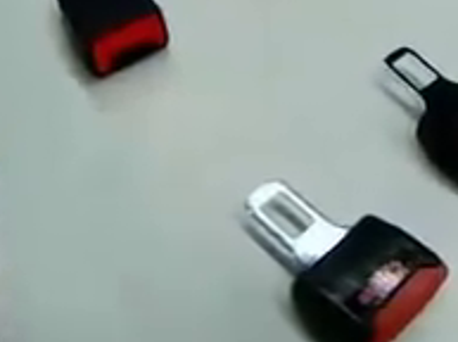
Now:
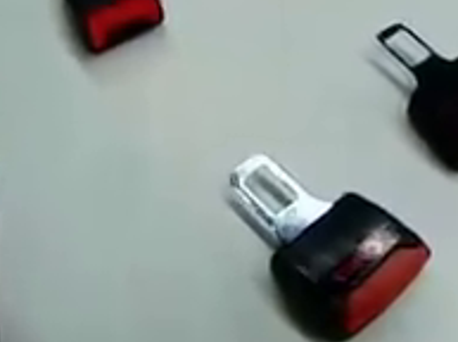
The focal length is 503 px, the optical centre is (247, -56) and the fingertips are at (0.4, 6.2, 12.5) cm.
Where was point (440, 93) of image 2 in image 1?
[449, 115]
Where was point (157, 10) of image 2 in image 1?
[162, 34]
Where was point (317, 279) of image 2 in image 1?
[342, 301]
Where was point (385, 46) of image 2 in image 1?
[392, 69]
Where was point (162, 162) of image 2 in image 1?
[172, 190]
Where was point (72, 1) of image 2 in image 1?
[74, 23]
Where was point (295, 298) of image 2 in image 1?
[316, 320]
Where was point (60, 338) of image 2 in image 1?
out of view
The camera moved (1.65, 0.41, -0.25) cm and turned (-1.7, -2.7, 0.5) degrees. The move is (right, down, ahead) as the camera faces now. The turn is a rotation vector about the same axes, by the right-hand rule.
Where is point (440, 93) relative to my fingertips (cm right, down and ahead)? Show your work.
Match in image 1: (449, 115)
Lens distortion: too large to triangulate
Estimated depth ~ 21.1 cm
Right of the camera ~ 8.8 cm
Down from the camera ~ 6.8 cm
Offset = (right, down, depth) - fingertips = (8.8, 6.8, 21.1) - (0.4, 6.2, 12.5) = (8.4, 0.6, 8.6) cm
Would closing now pinch that exact spot? no
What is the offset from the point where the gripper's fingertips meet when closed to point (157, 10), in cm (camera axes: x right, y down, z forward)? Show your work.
Match in image 1: (162, 34)
Lens distortion: small
Without the rotation = (162, 34) rotated by (1.7, 2.7, -0.5) degrees = (187, 19)
Parallax in x = 187 - 157 = 30 px
Pixels from centre = 187 - 247 = -60 px
Depth = (focal length * move right - pixels from centre * move ahead) / parallax = (503 * 1.65 - (-60) * (-0.25)) / 30 = (829.95 - 15) / 30 = 814.95 / 30 = 27.2 cm
Right of the camera = (x - centre x) * depth / focal length = (157 - 247) * 27.2 / 503 = -4.9 cm
Down from the camera = (y - centre y) * depth / focal length = (10 - (-56)) * 27.2 / 503 = 3.6 cm
Offset = (right, down, depth) - fingertips = (-4.9, 3.6, 27.2) - (0.4, 6.2, 12.5) = (-5.3, -2.6, 14.7) cm
Would closing now pinch that exact spot? no
